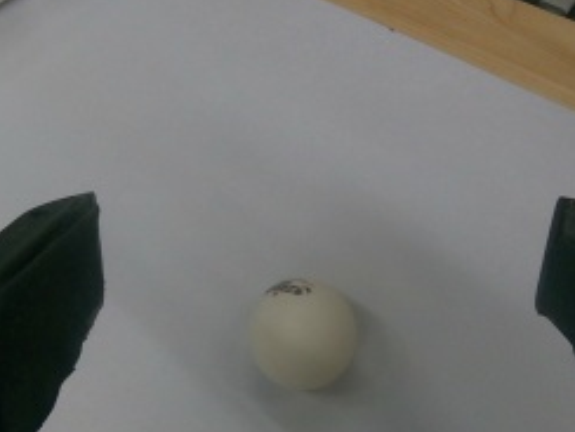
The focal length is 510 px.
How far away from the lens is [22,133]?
27.3 centimetres

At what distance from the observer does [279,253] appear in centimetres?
23.5

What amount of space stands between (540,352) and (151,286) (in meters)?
0.164

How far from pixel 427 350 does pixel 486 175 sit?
94mm

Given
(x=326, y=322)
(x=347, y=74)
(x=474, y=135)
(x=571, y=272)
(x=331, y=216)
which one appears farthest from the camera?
(x=347, y=74)

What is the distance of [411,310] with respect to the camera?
0.722 ft

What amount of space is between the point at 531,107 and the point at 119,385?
24.4 centimetres

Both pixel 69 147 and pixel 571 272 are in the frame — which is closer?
pixel 571 272

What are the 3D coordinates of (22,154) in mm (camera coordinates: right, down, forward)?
(-141, -33, 266)

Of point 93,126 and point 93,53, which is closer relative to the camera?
point 93,126

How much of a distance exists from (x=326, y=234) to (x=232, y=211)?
0.152 feet

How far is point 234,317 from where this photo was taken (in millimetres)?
220

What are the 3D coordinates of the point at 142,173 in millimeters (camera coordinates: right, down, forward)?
(-74, -22, 258)

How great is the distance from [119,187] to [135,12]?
0.136 m

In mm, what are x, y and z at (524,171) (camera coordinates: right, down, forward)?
(116, -22, 255)

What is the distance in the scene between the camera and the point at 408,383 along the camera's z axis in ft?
0.674

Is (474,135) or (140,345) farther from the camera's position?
(474,135)

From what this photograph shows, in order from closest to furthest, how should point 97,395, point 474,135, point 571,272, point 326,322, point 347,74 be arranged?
point 571,272 < point 326,322 < point 97,395 < point 474,135 < point 347,74

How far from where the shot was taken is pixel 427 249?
9.22 inches

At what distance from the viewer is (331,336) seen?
180mm

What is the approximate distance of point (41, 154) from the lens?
10.46 inches

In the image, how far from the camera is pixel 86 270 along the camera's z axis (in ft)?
0.263

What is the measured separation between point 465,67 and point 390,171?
0.286ft
